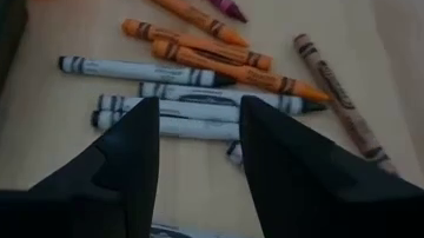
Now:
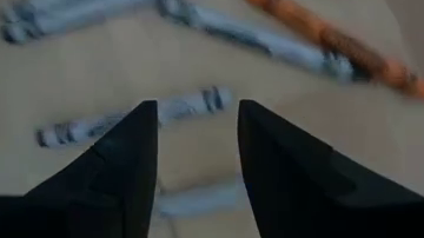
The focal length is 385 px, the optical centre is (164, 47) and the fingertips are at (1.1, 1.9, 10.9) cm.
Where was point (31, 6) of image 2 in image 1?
[126, 104]
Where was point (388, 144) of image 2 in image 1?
out of view
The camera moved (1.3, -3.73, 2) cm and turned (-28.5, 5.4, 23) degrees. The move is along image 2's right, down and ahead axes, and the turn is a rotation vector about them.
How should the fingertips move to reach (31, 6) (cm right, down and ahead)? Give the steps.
Same point in image 1: (126, 104)
Lens distortion: small
Corrected for the turn = (126, 104) rotated by (28.5, -5.4, -23) degrees = (74, -70)
Shift in y = -70 - 6 = -76 px
Pixels from centre = -70 - 47 = -117 px
Depth = (focal length * move down - pixels from centre * move ahead) / shift = (385 * (-3.73) - (-117) * 2) / (-76) = (-1436.05 - (-234)) / (-76) = -1202.05 / (-76) = 15.8 cm
Right of the camera = (x - centre x) * depth / focal length = (31 - 164) * 15.8 / 385 = -5.5 cm
Down from the camera = (y - centre y) * depth / focal length = (6 - 47) * 15.8 / 385 = -1.7 cm
From the fingertips = (right, down, depth) - fingertips = (-5.5, -1.7, 15.8) - (1.1, 1.9, 10.9) = (-6.6, -3.6, 4.9) cm
Between the fingers? no
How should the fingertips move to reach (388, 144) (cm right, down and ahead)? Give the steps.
Same point in image 1: out of view, so can't triangulate
Estimated depth ≈ 15.1 cm
Right of the camera = (x - centre x) * depth / focal length = (388 - 164) * 15.1 / 385 = 8.8 cm
Down from the camera = (y - centre y) * depth / focal length = (144 - 47) * 15.1 / 385 = 3.8 cm
From the fingertips = (right, down, depth) - fingertips = (8.8, 3.8, 15.1) - (1.1, 1.9, 10.9) = (7.7, 1.9, 4.2) cm
Between the fingers? no
